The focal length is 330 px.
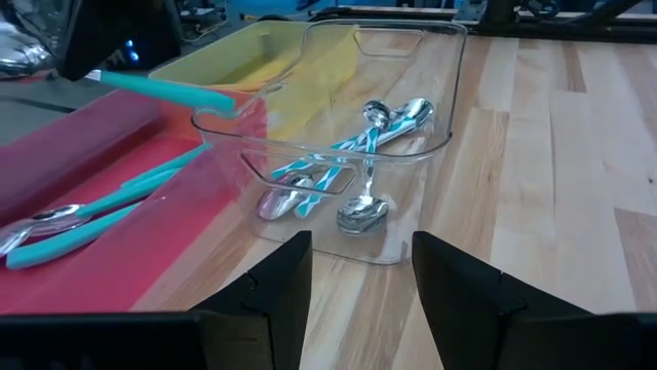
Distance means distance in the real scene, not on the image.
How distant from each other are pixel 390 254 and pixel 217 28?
12.935 feet

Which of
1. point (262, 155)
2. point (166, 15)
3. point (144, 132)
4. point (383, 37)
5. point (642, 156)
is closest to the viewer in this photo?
point (262, 155)

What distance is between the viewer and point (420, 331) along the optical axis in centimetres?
20.7

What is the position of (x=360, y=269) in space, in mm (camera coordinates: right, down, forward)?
(21, 60, 243)

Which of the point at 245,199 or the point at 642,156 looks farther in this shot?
the point at 642,156

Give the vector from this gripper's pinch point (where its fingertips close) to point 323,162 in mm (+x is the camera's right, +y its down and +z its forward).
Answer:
(-15, -34, 84)

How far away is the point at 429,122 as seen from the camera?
38.6 cm

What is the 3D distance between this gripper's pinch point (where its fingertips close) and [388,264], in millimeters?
144

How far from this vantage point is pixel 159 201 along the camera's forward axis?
233 millimetres

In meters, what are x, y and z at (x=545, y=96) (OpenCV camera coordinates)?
(0.272, -0.117, 0.420)

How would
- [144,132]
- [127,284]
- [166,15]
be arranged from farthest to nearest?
[166,15], [144,132], [127,284]

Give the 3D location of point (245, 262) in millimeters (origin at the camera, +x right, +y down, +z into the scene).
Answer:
(-66, 57, 256)

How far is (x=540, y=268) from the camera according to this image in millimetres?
233

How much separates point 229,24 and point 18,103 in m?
2.061

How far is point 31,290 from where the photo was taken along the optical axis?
0.248 meters

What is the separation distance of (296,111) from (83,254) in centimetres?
25.2

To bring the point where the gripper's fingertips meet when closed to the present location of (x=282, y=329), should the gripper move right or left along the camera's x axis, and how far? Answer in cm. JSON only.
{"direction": "left", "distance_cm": 2.0}

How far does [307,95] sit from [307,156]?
22.2 cm

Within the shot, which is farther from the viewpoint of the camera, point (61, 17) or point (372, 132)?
point (372, 132)

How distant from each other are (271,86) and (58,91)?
3.104 m

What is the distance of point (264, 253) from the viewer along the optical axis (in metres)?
0.261

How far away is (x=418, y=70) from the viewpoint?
1.666 ft

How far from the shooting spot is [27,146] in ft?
1.005

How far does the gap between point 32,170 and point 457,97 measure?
0.476m

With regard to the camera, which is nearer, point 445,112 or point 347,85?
point 445,112

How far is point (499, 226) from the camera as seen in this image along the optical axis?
26.5cm

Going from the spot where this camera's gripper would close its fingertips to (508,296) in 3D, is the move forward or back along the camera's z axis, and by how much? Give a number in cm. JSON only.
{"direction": "back", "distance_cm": 4.6}
